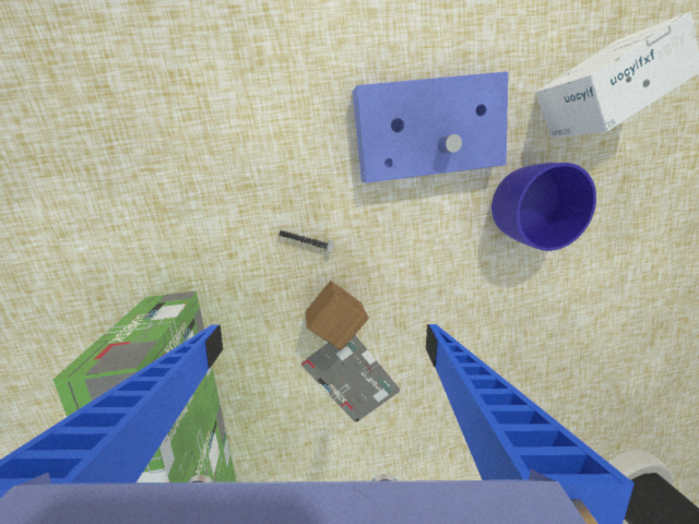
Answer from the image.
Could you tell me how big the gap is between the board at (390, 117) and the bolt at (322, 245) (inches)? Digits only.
2.0
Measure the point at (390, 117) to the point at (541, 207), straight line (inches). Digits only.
6.1
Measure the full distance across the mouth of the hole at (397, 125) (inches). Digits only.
0.4
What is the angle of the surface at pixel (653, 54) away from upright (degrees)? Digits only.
90
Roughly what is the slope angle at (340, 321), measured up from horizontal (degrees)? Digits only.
0
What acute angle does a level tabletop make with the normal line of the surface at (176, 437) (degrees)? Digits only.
0
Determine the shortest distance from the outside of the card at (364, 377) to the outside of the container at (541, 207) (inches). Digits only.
6.0
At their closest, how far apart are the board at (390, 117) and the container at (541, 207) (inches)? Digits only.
0.5
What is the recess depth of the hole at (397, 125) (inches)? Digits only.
0.4
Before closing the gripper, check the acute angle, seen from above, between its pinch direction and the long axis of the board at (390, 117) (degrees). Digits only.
7
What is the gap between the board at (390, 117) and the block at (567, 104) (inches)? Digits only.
1.4
